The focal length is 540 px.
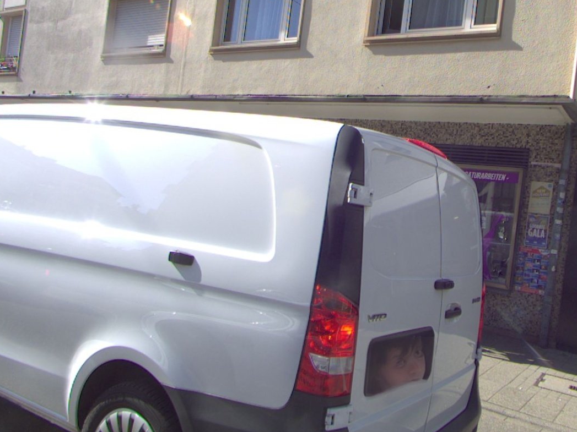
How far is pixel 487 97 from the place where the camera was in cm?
760

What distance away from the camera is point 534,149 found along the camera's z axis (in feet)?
23.5

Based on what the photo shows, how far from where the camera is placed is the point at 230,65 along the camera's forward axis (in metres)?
10.9

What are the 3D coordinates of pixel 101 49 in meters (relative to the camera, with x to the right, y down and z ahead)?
(-4.38, -3.84, 13.60)

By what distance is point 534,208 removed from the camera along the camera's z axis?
712 cm

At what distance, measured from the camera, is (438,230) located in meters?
2.49

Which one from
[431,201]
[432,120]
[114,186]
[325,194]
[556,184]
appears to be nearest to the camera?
[325,194]

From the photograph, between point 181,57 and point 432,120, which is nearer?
point 432,120

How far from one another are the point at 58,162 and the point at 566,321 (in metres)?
6.24

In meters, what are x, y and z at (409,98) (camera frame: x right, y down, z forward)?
(1.92, -1.80, 8.39)

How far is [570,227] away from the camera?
680 centimetres

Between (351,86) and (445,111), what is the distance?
2.17m

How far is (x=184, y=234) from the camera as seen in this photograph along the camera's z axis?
2.37 metres

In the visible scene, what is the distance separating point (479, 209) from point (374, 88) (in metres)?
6.04

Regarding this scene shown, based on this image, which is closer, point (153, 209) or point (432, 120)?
point (153, 209)

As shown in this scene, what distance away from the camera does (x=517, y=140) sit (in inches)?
287

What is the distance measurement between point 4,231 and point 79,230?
0.57 metres

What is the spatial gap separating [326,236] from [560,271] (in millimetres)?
6024

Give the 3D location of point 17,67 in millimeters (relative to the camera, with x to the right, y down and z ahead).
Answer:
(-7316, -3944, 15960)

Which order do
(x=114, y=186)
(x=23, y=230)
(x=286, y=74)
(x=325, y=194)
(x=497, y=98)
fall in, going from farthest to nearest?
1. (x=286, y=74)
2. (x=497, y=98)
3. (x=23, y=230)
4. (x=114, y=186)
5. (x=325, y=194)

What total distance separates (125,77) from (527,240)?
31.8 feet

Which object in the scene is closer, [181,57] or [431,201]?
[431,201]

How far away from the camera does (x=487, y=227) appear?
311cm
